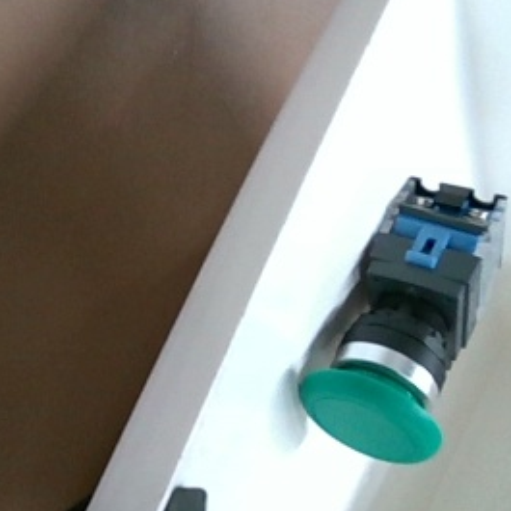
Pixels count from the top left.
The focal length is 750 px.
the green cap seen at (363, 405) physical width: 3.9 cm
